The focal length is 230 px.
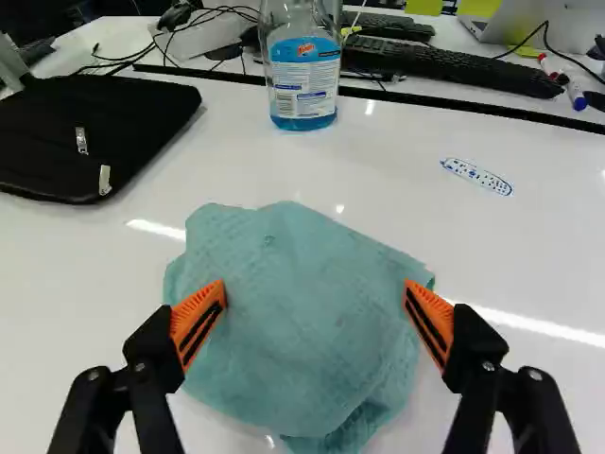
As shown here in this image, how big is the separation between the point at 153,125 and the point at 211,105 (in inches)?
5.05

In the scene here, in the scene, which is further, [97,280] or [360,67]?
[360,67]

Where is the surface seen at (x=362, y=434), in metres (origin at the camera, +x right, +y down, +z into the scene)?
(0.034, 0.133, 0.148)

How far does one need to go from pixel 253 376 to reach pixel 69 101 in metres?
0.472

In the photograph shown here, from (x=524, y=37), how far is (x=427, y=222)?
0.717 metres

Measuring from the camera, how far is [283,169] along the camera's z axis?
31.1 centimetres

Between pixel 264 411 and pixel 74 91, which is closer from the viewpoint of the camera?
pixel 264 411

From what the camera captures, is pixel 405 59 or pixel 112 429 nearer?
pixel 112 429

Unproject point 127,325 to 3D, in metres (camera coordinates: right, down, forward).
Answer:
(-0.151, 0.075, 0.183)

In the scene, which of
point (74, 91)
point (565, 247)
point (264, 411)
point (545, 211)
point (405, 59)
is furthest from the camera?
point (405, 59)

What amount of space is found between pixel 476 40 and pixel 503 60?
13.6 centimetres

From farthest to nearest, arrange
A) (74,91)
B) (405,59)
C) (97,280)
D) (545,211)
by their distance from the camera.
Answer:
(405,59) → (74,91) → (545,211) → (97,280)

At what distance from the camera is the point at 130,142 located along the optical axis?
11.45 inches

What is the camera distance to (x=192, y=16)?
484mm

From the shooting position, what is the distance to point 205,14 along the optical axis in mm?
486

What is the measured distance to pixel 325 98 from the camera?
1.098ft

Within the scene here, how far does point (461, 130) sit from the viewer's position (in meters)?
0.371

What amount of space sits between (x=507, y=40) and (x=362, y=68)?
1.504 ft

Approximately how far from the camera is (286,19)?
0.850 feet

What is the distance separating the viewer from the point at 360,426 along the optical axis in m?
0.150

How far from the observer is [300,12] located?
0.256 m

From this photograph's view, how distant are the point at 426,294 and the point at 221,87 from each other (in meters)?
0.508

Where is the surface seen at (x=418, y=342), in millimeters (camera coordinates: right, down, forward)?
(85, 86, 179)
